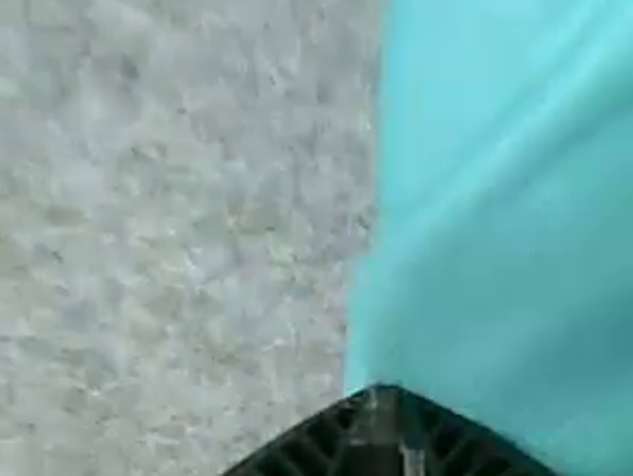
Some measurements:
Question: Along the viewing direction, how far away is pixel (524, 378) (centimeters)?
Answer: I'd estimate 12.2 cm.

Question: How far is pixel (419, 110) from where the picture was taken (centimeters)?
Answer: The depth is 11.8 cm.

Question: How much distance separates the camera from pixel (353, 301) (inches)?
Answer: I'd estimate 5.1 in.

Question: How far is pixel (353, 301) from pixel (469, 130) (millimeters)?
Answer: Straight line: 27 mm.

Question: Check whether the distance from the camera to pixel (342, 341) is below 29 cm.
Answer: Yes.

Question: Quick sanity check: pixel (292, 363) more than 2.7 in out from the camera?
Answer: Yes.

